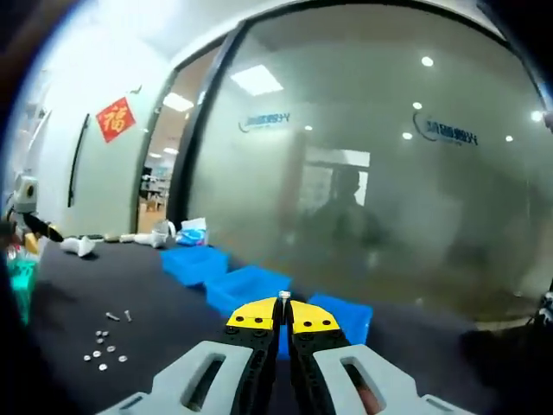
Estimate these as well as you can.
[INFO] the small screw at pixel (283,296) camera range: 0.115 m.
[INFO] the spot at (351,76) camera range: 0.474 m.
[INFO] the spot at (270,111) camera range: 0.620 m.
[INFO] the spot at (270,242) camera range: 0.599 m.
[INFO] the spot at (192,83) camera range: 1.105 m.
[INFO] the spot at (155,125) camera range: 1.282 m.
